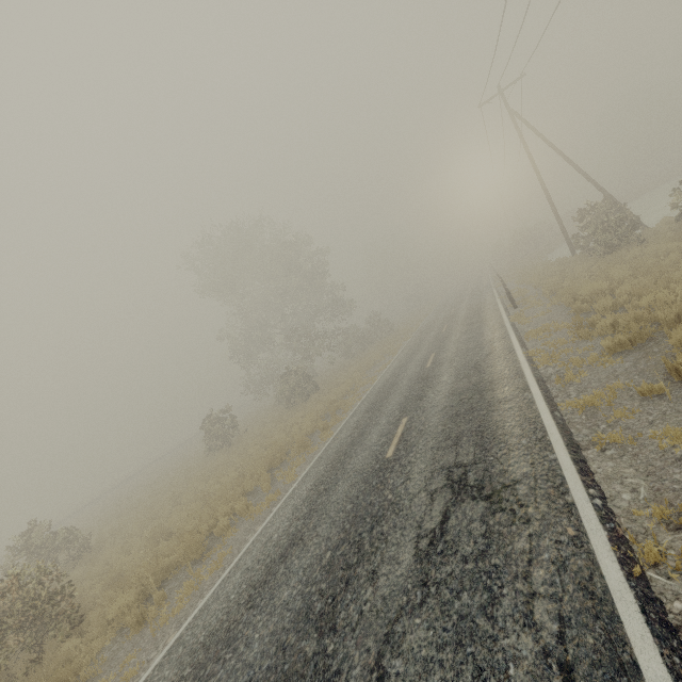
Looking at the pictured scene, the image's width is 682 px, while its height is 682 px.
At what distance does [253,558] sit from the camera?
24.5ft

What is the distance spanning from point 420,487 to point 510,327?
10349 mm

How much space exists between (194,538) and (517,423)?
9053 millimetres

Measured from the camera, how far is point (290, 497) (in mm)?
9758

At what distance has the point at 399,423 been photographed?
10.3m

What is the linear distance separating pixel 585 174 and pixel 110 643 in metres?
30.0

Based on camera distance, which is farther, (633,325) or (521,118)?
(521,118)

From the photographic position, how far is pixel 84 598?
10461 mm

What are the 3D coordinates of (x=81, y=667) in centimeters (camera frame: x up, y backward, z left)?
(-704, -735, 559)

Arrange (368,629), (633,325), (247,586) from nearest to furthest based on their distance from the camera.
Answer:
1. (368,629)
2. (247,586)
3. (633,325)

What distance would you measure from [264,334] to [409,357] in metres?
18.7

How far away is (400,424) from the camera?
33.4 feet

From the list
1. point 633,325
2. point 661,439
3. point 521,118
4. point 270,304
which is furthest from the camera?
point 270,304

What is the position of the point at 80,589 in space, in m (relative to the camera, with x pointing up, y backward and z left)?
(-8.21, -11.25, 8.60)

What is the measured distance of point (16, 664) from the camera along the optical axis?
28.8 ft

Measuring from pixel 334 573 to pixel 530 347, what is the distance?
9.27m

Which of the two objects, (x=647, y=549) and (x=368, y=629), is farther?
(x=368, y=629)

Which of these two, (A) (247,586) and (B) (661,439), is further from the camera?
(A) (247,586)

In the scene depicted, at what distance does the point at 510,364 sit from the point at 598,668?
830 centimetres

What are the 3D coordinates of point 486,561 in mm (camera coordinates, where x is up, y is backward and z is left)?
(-2738, -4242, -1810)

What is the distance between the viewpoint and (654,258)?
12.3 metres
